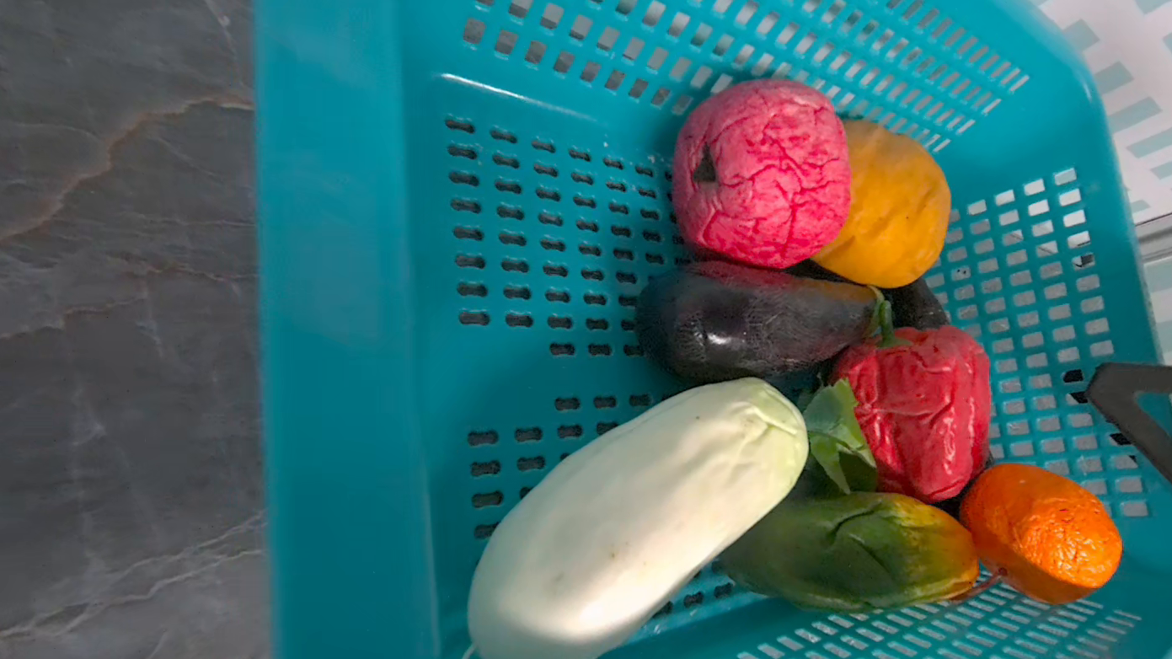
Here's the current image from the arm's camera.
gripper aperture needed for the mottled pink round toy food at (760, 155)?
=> 6.5 cm
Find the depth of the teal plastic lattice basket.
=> 18.5 cm
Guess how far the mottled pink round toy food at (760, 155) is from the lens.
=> 19.5 cm
